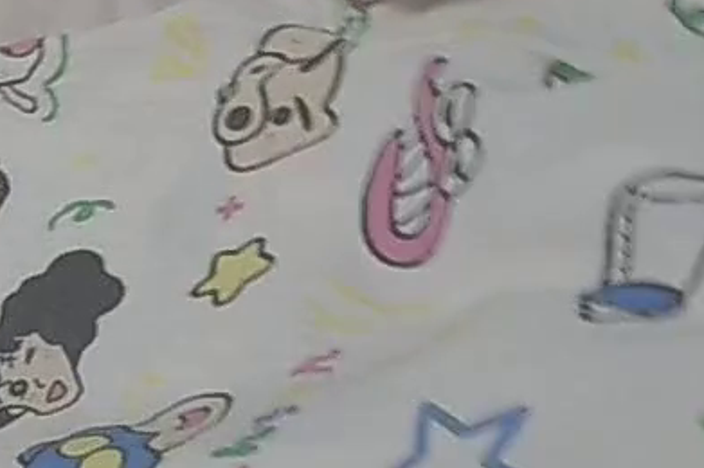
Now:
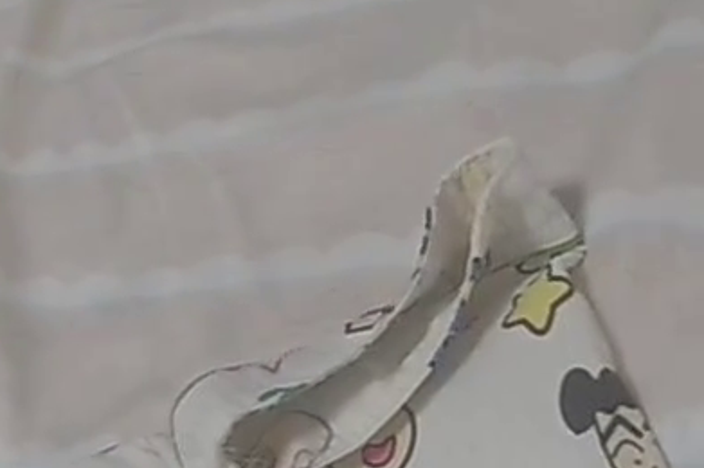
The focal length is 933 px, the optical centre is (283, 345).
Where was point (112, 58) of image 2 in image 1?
out of view
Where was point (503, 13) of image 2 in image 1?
out of view
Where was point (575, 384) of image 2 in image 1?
out of view
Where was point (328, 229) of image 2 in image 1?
out of view
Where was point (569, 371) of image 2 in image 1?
out of view
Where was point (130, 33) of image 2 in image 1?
out of view
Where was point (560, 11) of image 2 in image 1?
out of view
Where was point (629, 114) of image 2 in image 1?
out of view
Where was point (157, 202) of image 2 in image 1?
out of view
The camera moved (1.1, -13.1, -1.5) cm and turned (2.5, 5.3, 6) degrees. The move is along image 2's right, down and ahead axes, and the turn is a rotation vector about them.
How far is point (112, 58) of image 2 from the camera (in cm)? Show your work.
In image 1: out of view, so can't triangulate
Estimated depth ≈ 46.5 cm
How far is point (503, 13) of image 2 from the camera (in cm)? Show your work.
In image 1: out of view, so can't triangulate
Estimated depth ≈ 36.4 cm
